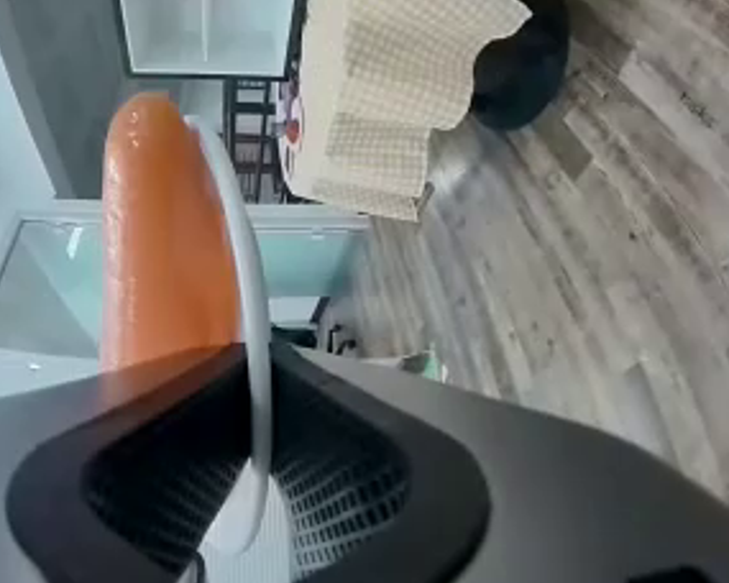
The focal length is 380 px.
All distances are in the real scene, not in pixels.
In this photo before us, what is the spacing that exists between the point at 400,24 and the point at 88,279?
276.0cm

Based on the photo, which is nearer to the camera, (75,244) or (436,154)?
(436,154)

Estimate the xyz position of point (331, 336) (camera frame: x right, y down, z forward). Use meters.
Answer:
(-0.266, 0.372, 3.303)

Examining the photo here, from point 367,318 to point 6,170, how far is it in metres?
2.55

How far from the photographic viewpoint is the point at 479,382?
154.6 centimetres

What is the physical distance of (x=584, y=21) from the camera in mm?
807

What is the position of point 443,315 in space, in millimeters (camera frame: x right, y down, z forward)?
(342, 109, 1764)

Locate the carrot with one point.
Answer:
(157, 239)

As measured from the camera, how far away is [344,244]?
2.57 m

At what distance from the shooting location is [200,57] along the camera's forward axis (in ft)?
2.58

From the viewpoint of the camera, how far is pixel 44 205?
182.1 cm

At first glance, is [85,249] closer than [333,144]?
No

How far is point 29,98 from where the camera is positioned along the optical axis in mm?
1327

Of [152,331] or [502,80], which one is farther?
[502,80]

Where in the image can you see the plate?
[249,336]

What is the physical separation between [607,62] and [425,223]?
110.0 centimetres

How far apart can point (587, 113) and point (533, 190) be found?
0.953 feet

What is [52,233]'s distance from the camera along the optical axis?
1900mm

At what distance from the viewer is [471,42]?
603mm
